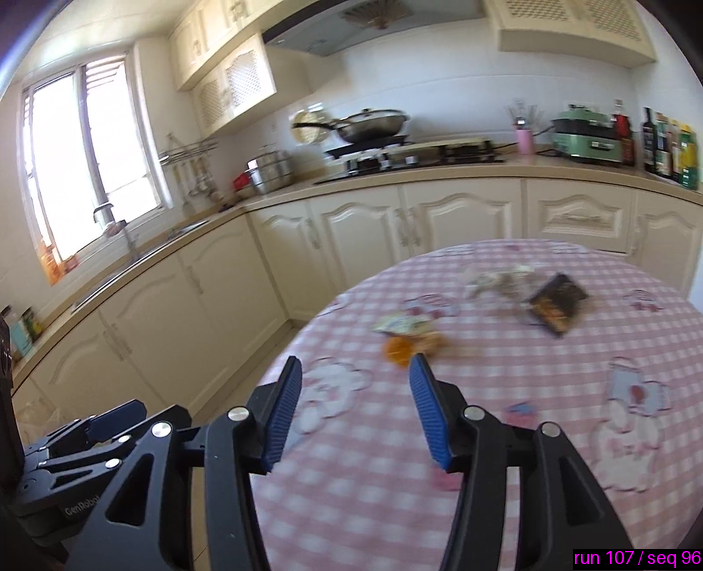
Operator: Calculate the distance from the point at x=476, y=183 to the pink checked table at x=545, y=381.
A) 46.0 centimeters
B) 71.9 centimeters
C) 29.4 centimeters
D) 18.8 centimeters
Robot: B
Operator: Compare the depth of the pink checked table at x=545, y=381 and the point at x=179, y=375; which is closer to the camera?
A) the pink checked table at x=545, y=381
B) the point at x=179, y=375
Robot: A
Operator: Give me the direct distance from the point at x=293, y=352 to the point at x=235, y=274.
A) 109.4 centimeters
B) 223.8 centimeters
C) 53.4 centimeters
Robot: A
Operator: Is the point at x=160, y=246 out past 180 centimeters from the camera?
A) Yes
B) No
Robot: B
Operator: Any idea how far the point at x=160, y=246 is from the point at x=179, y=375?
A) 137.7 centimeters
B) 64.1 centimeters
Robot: B
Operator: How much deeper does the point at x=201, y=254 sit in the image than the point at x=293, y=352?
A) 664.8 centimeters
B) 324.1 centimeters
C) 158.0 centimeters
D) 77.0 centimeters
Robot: D
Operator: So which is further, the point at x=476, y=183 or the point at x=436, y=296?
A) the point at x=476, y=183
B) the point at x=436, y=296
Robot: A
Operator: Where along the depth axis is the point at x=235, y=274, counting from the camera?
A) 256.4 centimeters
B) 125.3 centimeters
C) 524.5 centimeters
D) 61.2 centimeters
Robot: B
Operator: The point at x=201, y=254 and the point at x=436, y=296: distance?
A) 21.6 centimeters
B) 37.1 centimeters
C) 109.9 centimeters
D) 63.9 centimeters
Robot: C
